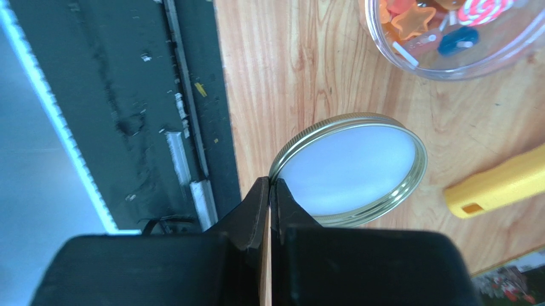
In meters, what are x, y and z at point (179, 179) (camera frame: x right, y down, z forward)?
(-0.088, 0.027, 0.269)

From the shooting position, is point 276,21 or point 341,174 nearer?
point 341,174

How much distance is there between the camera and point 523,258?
0.257 meters

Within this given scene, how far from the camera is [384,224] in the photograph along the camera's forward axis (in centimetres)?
26.5

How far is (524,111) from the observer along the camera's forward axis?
19.4 cm

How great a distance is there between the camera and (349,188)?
0.155 meters

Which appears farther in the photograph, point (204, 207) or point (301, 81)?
point (204, 207)

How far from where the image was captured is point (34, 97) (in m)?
0.240

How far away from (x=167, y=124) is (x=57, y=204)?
190 mm

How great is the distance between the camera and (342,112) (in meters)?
0.214

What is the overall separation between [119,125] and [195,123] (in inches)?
2.59

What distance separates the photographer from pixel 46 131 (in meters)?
0.257

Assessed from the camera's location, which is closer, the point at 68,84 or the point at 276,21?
the point at 276,21

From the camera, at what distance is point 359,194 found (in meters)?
0.159

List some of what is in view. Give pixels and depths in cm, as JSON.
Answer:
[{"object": "lid", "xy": [348, 169], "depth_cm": 14.5}]

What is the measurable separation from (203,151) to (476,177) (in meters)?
0.237

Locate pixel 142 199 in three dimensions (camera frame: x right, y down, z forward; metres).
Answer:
(-0.132, 0.050, 0.286)

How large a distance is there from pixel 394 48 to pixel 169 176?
219 millimetres
